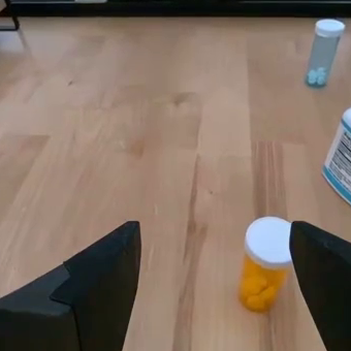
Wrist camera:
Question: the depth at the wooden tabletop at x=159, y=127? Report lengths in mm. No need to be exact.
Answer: 317mm

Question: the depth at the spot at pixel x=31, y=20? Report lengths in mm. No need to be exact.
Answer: 516mm

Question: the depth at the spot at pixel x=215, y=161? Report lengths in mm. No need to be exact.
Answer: 282mm

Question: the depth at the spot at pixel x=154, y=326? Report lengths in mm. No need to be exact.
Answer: 190mm

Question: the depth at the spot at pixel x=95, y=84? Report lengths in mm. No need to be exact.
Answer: 378mm

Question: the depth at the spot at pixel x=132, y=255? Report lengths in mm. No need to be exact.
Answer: 97mm

